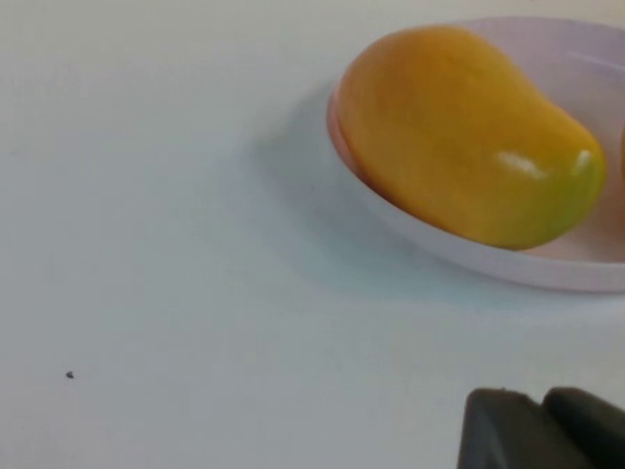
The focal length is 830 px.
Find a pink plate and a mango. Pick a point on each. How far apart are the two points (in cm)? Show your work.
Pink plate: pixel (589, 65), depth ≈ 40.4 cm
Mango: pixel (451, 132), depth ≈ 28.6 cm
Gap across the image ≈ 11.3 cm
Depth gap = 40.4 - 28.6 = 11.8 cm
Total distance = sqrt(gap across the image^2 + depth gap^2) = sqrt(11.3^2 + 11.8^2) = 16.3 cm
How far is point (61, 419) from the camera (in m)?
0.273
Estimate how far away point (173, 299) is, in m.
0.310
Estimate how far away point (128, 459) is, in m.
0.260
